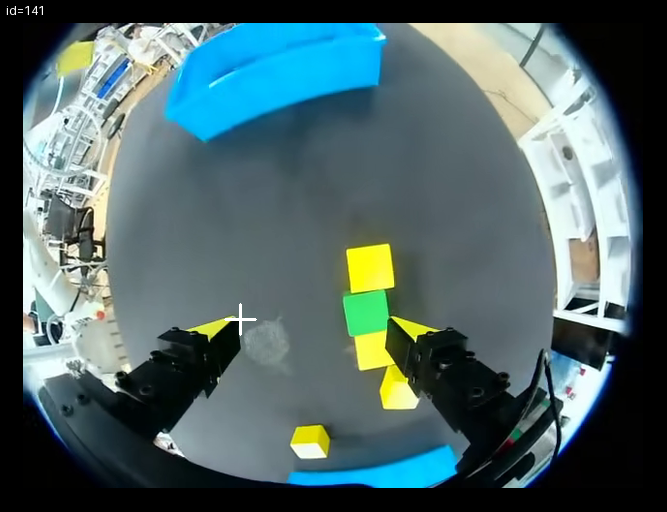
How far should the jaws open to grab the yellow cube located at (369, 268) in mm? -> 29 millimeters.
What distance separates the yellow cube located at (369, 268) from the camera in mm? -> 129 millimeters.
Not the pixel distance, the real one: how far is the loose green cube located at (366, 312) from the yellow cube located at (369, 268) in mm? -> 29 millimeters.
